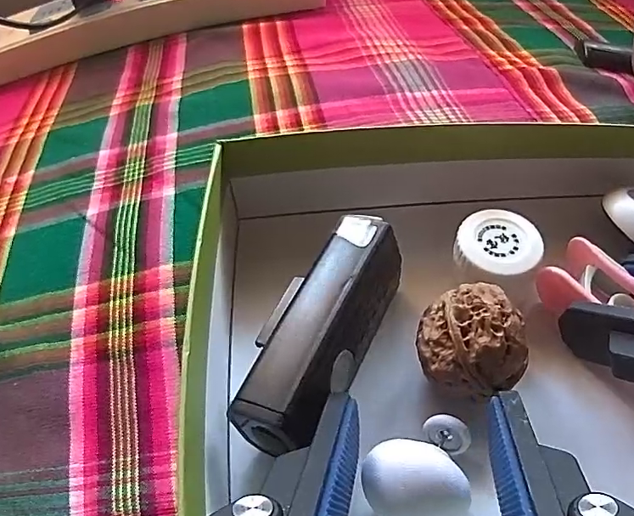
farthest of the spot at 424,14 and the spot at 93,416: the spot at 424,14
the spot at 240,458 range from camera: 5 in
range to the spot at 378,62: 10 in
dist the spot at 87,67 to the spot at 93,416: 9 in
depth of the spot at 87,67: 12 in
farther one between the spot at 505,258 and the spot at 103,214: the spot at 103,214
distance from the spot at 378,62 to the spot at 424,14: 3 in
